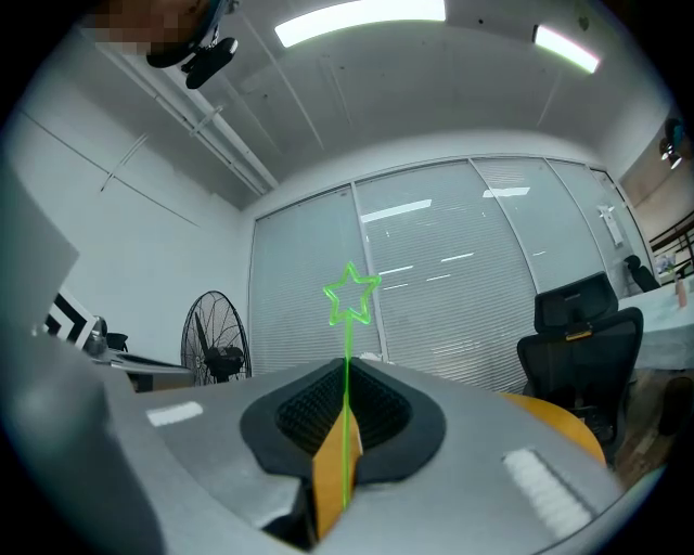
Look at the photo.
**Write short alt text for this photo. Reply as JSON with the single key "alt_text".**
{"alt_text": "Fisheye view from a gripper in an office, with a thin green star-topped stick upright at its jaws and glass partitions with blinds behind."}

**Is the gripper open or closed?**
Closed, or nearly so

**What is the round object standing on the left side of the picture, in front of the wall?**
It is a black fan with a round wire cage.

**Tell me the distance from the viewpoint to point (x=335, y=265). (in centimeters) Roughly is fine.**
Roughly 121 centimetres

